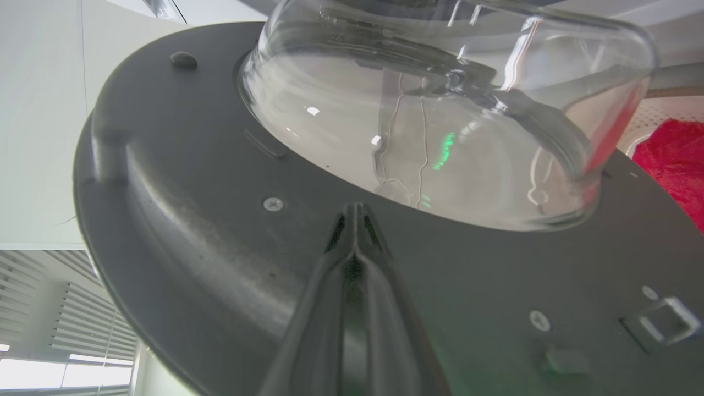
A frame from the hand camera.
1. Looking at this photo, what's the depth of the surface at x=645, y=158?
approximately 39.6 centimeters
